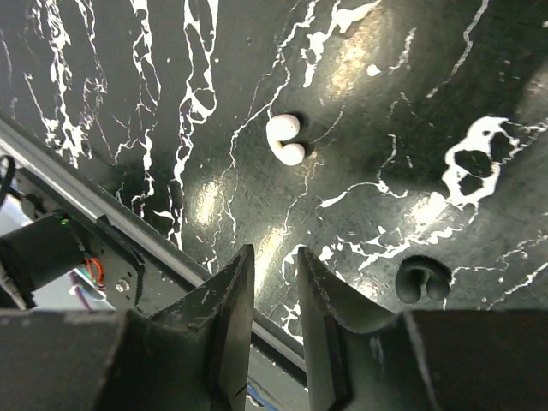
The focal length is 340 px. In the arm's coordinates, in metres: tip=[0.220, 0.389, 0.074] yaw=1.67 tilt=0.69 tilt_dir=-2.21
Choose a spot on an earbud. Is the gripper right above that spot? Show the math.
Earbud: pixel (284, 126)
Spot straight below the gripper: (329, 204)
Error right in the image: about -0.022 m
Error up in the image: about 0.045 m
Image right, in the arm's axes = (cos(yaw), sin(yaw)) = (cos(1.67), sin(1.67)) = (-0.099, 0.995)
Image up, in the arm's axes = (-sin(yaw), cos(yaw)) = (-0.995, -0.099)
Move = error right * image right + error up * image up = -0.022 * (-0.099, 0.995) + 0.045 * (-0.995, -0.099) = (-0.043, -0.026) m
Goal = tip + move = (0.220, 0.389) + (-0.043, -0.026) = (0.177, 0.363) m
Distance to move = sqrt((-0.043)^2 + (-0.026)^2) = 0.050 m
Lined up (within 0.02 m)? 0.050 >= 0.02, so no
